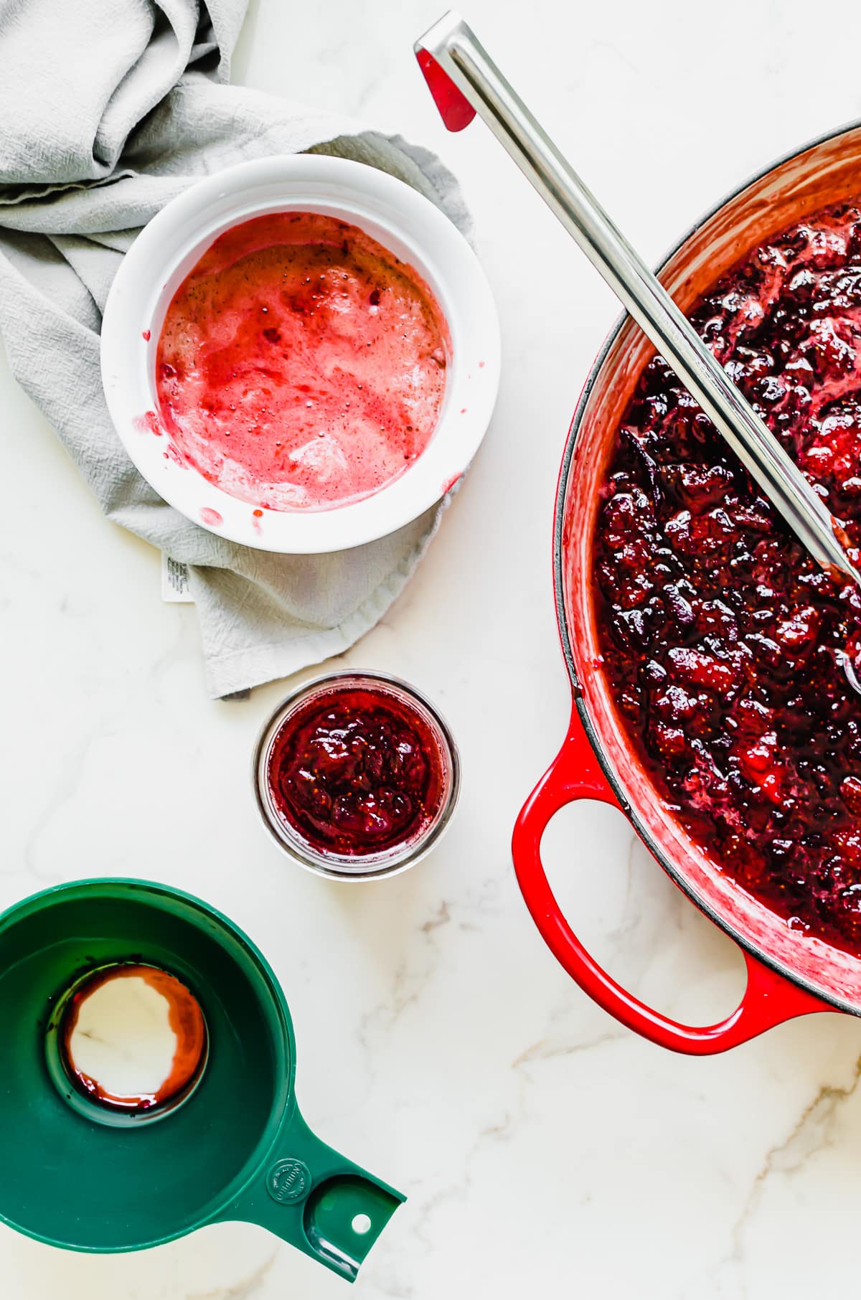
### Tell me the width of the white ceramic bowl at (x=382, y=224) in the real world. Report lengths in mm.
Around 134 millimeters, I'd say.

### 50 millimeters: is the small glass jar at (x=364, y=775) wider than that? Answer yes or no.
yes

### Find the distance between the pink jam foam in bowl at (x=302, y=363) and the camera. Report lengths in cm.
It's roughly 56 centimeters from the lens.

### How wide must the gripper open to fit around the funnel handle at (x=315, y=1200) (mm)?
About 33 millimeters, judging by the image.

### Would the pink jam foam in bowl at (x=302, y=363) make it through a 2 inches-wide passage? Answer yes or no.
no

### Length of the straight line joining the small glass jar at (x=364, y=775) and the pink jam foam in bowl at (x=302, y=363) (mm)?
Looks like 147 millimeters.

